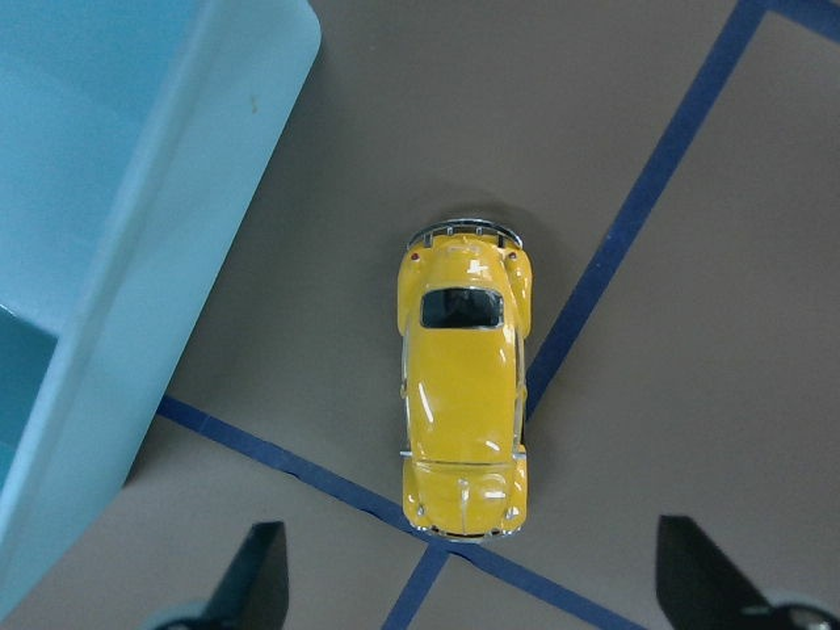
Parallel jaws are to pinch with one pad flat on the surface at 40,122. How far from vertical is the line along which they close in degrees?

About 1°

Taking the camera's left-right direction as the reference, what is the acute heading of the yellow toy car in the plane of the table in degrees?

About 89°

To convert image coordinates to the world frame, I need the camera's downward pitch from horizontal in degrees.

About 76°

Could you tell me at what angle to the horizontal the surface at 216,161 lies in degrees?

About 84°

